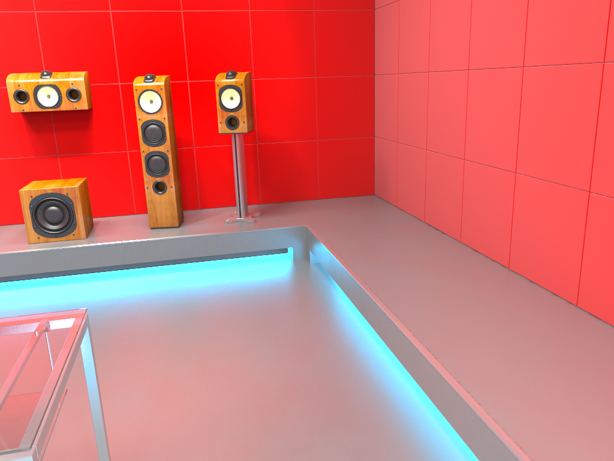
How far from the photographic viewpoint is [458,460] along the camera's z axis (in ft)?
5.75

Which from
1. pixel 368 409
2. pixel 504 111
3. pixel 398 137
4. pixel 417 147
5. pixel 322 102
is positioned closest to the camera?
pixel 368 409

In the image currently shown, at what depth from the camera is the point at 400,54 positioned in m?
3.82

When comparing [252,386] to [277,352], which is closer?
[252,386]

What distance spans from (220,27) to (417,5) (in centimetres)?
147

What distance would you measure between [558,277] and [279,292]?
1543 millimetres

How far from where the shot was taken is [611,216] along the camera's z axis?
80.6 inches

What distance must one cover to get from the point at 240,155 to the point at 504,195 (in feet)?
6.07

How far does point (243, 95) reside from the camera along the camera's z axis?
3.60 meters

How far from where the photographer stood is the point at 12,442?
2.73 ft

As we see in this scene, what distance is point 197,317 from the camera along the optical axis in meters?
2.90

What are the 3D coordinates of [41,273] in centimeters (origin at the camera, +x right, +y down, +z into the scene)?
(-179, 29, 359)

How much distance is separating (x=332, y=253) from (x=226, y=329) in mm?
761

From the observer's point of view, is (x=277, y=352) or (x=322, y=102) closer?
(x=277, y=352)

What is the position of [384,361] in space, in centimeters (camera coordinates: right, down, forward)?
(35, 59, 238)

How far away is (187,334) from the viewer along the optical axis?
2.71 meters

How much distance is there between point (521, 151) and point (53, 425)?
7.40ft

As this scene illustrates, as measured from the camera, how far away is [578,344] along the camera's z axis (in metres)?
1.96

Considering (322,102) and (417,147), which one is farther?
(322,102)

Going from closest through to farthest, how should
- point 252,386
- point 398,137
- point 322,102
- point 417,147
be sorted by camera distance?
point 252,386 < point 417,147 < point 398,137 < point 322,102

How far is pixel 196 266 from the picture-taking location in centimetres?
372

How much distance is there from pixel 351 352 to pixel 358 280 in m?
0.37

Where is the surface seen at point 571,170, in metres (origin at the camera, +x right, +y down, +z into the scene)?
(1.11, -0.25, 2.24)
